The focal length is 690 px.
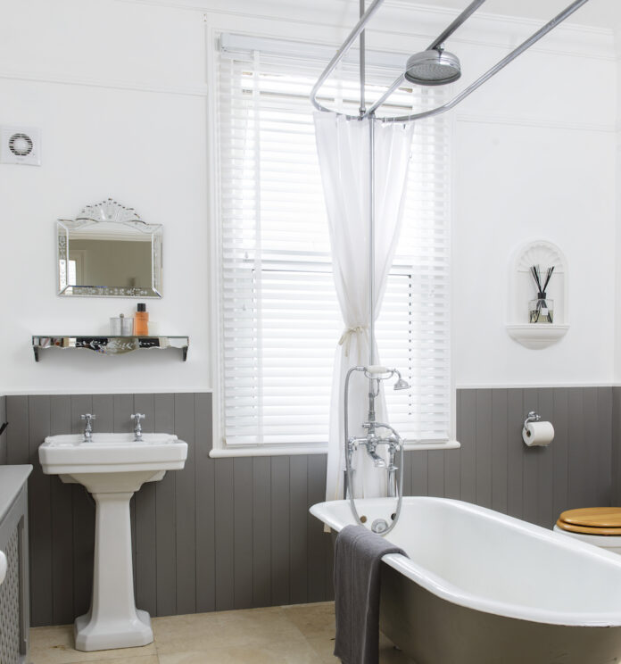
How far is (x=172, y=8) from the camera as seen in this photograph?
320 cm

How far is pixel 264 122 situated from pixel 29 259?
125 centimetres

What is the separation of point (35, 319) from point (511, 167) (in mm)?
2484

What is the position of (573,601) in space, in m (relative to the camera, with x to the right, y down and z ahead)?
(0.87, 0.89, 2.28)

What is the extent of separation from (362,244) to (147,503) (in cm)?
155

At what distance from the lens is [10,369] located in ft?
9.99

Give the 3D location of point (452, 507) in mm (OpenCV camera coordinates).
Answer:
(607, 748, 2951)

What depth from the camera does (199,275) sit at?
128 inches

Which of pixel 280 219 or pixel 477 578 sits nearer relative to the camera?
pixel 477 578

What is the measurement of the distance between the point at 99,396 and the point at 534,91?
271 centimetres

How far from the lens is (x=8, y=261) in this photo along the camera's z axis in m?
3.05

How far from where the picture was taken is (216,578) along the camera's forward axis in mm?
3232

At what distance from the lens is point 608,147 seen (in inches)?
149

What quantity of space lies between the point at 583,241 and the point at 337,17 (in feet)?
5.72

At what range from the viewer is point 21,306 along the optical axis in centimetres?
306

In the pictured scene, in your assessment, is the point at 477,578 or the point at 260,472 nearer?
the point at 477,578

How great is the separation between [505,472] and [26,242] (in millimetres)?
2597

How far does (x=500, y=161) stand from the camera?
362 cm

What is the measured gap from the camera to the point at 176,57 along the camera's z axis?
3.21m

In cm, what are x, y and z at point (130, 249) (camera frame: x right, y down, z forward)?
(-82, -38, 315)
